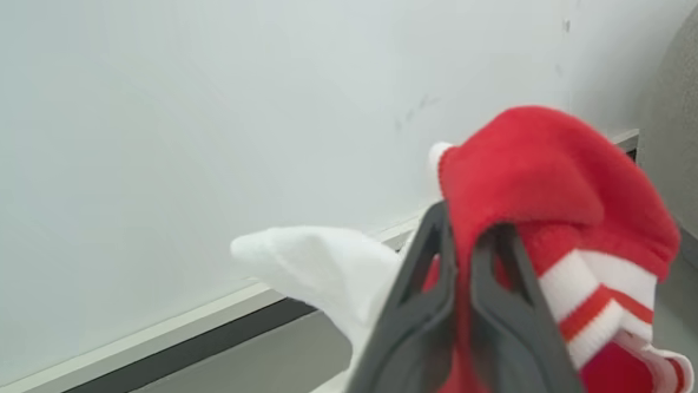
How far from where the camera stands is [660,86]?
0.506 metres

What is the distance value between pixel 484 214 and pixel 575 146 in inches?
1.02

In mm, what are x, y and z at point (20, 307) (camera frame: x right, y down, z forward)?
(-277, 95, 537)

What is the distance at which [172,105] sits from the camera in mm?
484

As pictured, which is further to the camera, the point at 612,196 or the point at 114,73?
the point at 114,73

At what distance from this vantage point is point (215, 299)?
60.7 centimetres

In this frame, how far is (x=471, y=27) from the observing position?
1.760ft

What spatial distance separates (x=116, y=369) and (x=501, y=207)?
581 millimetres

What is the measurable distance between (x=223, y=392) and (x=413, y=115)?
336 mm

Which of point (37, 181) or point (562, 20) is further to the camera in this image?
point (562, 20)

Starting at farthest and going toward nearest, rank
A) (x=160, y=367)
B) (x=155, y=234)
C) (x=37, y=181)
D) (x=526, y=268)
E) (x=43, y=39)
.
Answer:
(x=160, y=367)
(x=155, y=234)
(x=37, y=181)
(x=43, y=39)
(x=526, y=268)

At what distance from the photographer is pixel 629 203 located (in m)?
0.117

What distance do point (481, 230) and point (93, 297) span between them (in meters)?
0.521

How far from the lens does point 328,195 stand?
58.8 cm

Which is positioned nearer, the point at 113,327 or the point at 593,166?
the point at 593,166

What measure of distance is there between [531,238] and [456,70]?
471 mm

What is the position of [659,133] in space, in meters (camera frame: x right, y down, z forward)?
(0.303, -0.062, 0.515)

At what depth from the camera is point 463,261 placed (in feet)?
0.349

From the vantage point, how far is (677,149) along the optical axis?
498mm

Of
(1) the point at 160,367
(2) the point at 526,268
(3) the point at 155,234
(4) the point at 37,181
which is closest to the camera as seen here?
(2) the point at 526,268

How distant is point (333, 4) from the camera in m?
0.480

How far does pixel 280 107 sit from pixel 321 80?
0.141ft

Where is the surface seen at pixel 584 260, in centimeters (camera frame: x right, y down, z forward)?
(4.9, 1.3, 11.3)
